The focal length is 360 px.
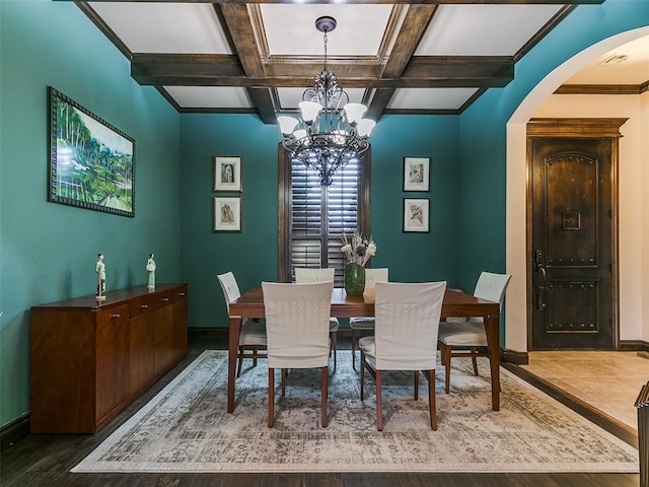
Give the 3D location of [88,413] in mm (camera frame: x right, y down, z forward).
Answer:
(-1490, 1073, 2287)

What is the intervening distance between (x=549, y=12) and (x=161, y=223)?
14.5 ft

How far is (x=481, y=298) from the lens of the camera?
3.04 meters

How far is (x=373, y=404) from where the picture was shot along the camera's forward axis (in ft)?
9.12

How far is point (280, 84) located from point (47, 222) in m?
2.51

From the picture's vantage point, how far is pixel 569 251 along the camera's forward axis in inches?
169

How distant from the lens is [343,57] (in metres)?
3.63

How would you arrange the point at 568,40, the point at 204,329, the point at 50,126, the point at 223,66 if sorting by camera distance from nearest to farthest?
1. the point at 50,126
2. the point at 568,40
3. the point at 223,66
4. the point at 204,329

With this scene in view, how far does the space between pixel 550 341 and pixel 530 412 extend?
2045 millimetres

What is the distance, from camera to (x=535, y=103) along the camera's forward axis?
3549 mm

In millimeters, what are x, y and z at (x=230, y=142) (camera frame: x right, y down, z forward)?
(-1313, -1412, 5066)

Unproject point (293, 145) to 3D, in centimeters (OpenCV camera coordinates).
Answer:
(-27, -85, 315)

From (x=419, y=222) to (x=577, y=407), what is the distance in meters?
2.90

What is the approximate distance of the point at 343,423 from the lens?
2.46 metres

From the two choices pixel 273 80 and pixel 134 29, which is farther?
pixel 273 80

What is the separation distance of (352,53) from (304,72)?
0.52 m

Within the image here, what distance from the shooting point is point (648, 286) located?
4230 mm

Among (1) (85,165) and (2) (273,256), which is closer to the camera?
(1) (85,165)

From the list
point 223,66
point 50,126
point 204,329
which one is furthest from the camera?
point 204,329

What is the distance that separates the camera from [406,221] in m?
5.14

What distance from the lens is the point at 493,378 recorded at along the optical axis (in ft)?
8.76

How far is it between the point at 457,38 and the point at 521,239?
2.09m

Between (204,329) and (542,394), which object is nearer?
(542,394)
